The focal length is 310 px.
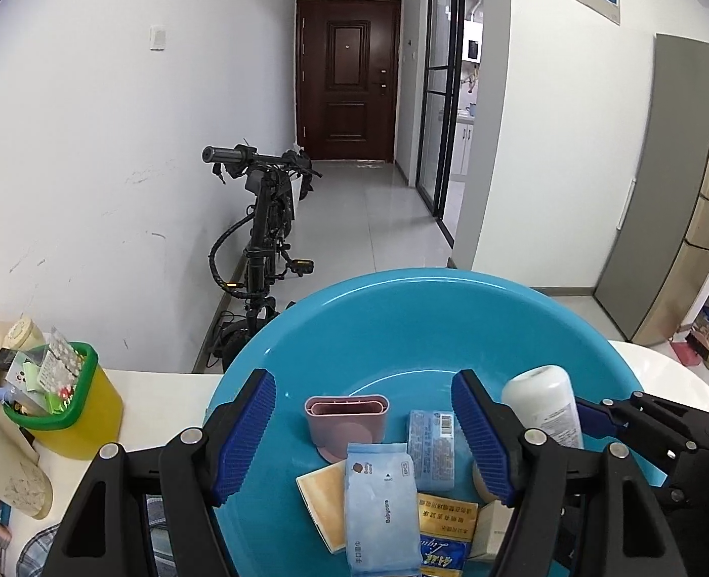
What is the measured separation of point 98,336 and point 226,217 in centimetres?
105.3

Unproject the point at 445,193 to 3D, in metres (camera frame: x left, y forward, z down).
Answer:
(-0.691, 2.238, -0.732)

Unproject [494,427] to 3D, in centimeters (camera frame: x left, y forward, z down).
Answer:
(-4.1, 7.8, 4.1)

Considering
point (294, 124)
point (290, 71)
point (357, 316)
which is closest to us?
point (357, 316)

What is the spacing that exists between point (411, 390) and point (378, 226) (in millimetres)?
2045

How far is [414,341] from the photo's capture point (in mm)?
298

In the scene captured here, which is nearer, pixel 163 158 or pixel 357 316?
pixel 357 316

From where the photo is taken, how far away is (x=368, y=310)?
0.28m

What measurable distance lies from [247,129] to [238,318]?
116.9 cm

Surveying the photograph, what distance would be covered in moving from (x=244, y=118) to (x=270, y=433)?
1.90 meters

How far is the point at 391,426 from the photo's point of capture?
0.26 m

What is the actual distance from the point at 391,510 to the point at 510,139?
136.9 centimetres

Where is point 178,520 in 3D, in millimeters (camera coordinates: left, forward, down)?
(38, 44, 49)

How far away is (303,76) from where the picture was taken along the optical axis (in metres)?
2.98

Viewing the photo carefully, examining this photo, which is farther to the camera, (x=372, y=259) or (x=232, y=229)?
(x=372, y=259)

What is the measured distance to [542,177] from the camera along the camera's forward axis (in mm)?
1182

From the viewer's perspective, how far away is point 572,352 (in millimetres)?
235

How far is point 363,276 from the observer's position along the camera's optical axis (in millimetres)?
295

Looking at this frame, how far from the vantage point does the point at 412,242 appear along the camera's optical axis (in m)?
2.07

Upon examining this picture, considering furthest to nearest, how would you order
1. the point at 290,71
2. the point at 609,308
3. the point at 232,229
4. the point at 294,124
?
the point at 294,124, the point at 290,71, the point at 609,308, the point at 232,229

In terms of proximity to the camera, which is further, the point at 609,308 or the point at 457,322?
the point at 609,308

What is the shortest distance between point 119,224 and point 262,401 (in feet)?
2.79

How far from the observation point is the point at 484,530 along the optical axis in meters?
0.15
